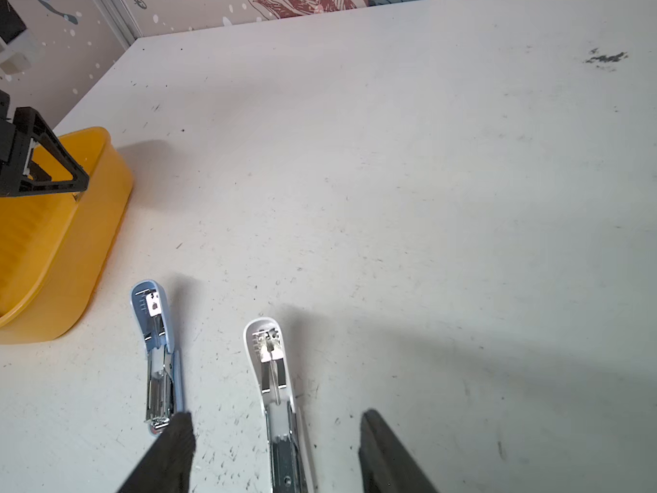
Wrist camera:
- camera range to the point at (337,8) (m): 0.541
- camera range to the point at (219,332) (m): 0.264
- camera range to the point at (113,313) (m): 0.291
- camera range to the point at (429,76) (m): 0.377
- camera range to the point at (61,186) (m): 0.249
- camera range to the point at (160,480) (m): 0.064
